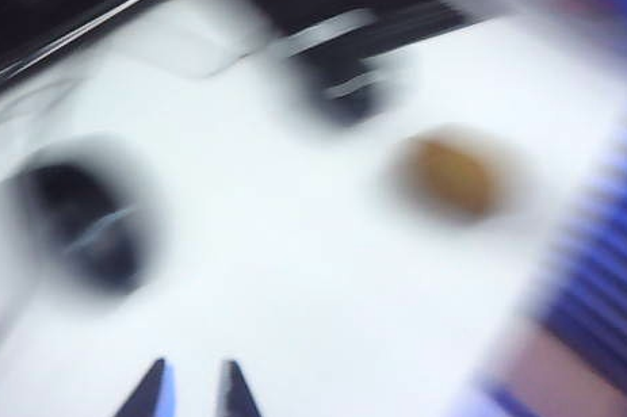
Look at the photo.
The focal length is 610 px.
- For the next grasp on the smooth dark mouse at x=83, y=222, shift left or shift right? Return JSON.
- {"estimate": "left"}
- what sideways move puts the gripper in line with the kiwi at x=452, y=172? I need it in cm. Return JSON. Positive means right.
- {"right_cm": 13.9}
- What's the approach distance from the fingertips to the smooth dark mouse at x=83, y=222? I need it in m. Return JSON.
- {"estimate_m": 0.216}
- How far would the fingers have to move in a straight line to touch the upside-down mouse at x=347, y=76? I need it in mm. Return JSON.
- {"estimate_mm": 374}
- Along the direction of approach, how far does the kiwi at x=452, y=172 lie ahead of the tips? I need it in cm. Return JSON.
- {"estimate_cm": 28.5}
